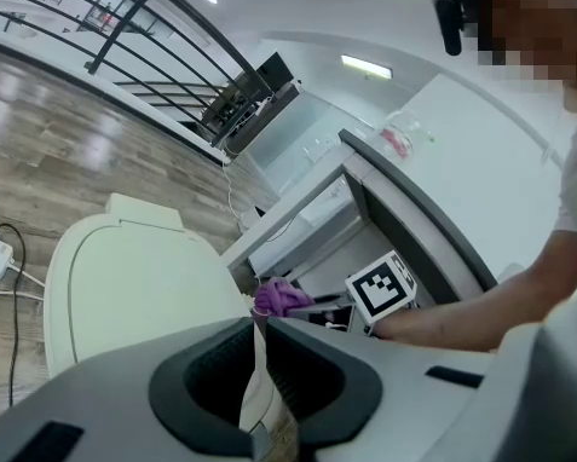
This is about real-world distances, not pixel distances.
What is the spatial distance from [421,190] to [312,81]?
496.3 centimetres

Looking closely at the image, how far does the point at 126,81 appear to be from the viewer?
1.539 m

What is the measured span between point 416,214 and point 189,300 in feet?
1.467

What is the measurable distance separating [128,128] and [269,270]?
1.393 metres

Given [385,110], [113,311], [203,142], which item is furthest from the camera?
[385,110]

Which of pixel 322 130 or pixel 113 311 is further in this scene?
pixel 322 130

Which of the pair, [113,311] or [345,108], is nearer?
[113,311]

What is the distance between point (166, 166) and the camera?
3.345 feet

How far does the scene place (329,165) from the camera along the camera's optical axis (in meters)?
0.493

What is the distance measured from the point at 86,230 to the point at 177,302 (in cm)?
11.2

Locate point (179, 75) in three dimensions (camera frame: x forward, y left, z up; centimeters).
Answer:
(195.2, 154.5, 239.2)

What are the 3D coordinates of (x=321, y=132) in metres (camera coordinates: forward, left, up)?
(3.694, -0.747, 2.105)

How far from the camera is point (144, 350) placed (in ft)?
0.176

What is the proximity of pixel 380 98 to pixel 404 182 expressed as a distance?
3787mm

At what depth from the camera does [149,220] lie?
182 mm

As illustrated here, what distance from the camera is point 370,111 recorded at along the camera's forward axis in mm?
3203

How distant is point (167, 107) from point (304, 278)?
126.53 inches

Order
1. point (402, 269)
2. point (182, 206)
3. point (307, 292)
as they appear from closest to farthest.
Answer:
point (402, 269)
point (182, 206)
point (307, 292)

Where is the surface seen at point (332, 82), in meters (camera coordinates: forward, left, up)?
(3.475, -1.088, 3.297)

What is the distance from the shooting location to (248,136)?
1992 millimetres

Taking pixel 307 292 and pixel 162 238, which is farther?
pixel 307 292

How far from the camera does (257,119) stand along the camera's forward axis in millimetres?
1877

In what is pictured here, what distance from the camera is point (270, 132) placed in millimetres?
4214
